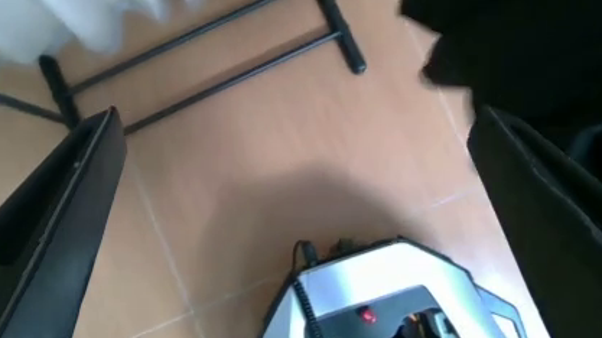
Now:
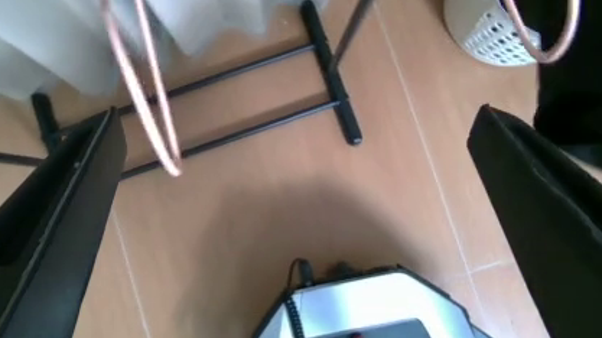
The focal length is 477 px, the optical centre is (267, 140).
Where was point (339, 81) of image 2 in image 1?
[338, 12]
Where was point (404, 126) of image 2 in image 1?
[406, 49]
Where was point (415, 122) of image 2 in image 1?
[415, 44]
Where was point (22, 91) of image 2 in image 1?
[30, 54]
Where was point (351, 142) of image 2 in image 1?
[355, 70]
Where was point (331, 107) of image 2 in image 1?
[332, 38]
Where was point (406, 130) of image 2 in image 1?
[408, 53]
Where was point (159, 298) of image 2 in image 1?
[185, 240]
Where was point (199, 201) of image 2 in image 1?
[214, 143]
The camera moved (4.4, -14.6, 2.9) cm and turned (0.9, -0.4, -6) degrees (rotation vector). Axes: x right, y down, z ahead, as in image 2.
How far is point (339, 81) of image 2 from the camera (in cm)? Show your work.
Match in image 1: (338, 12)
Lens distortion: small
With the camera's turn undone = (338, 12) rotated by (-0.9, 0.4, 6) degrees = (354, 28)
Parallax in y = 28 - 81 = -53 px
Pixels from centre = 28 - 140 = -112 px
Depth = (focal length · move down - pixels from centre · move ahead) / parallax = (477 · (-14.6) - (-112) · 2.9) / (-53) = (-6964.2 - (-324.8)) / (-53) = -6639.4 / (-53) = 125.3 cm
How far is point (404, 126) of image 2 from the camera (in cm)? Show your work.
Match in image 1: (406, 49)
Lens distortion: small
With the camera's turn undone = (406, 49) rotated by (-0.9, 0.4, 6) degrees = (418, 72)
Parallax in y = 72 - 126 = -54 px
Pixels from centre = 72 - 140 = -68 px
Depth = (focal length · move down - pixels from centre · move ahead) / parallax = (477 · (-14.6) - (-68) · 2.9) / (-54) = (-6964.2 - (-197.2)) / (-54) = -6767 / (-54) = 125.3 cm
